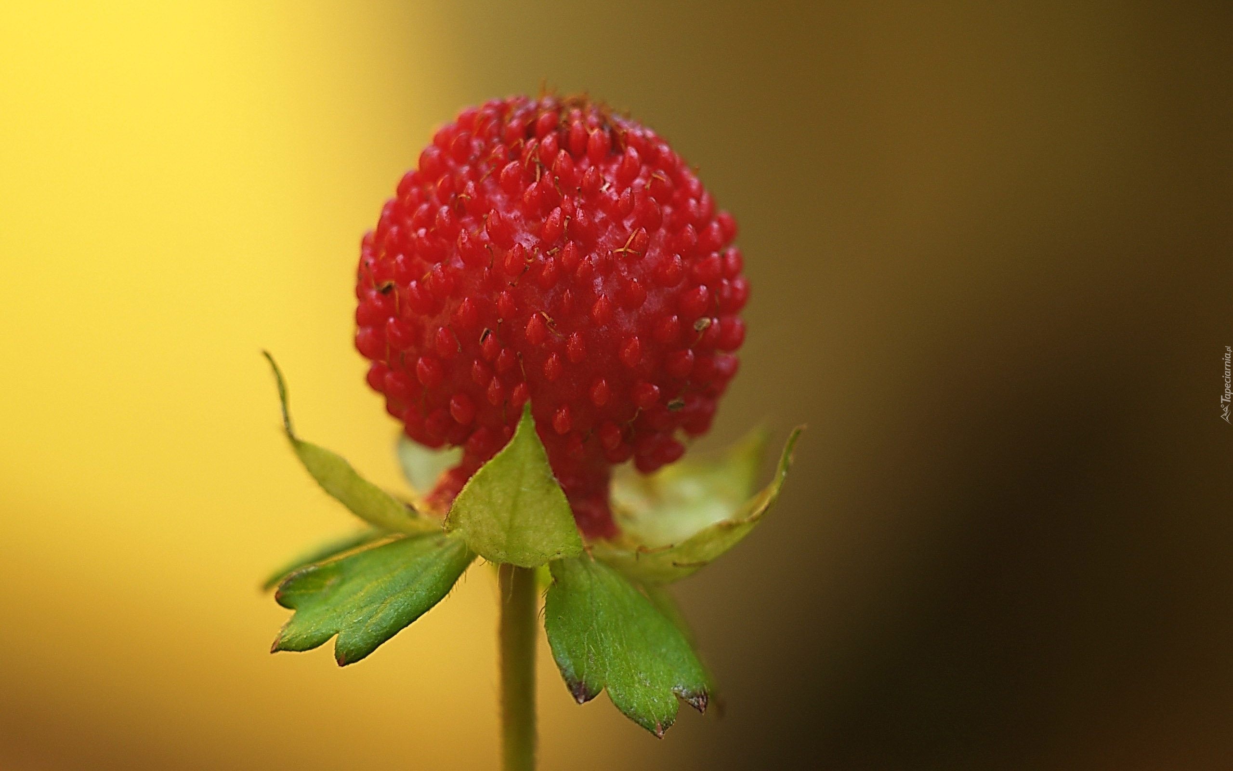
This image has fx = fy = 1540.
The mock strawberry fruit has a width of 0.012 meters.
A string stretched from the mock strawberry fruit seen at [551, 296] to the green calyx under berry seen at [533, 536] would measure 0.007 meters.
The mock strawberry fruit appears at a camera distance of 0.045 meters.
The camera sees the green calyx under berry at a depth of 0.044 meters.
